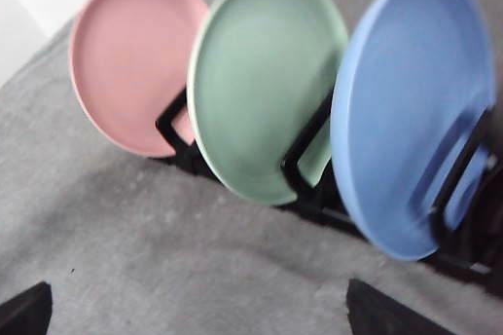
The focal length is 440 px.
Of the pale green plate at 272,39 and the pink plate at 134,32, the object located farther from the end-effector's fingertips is the pink plate.
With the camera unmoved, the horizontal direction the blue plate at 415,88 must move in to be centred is left.
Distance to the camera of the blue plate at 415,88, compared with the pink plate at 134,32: closer.
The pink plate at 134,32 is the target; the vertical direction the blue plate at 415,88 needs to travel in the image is up.
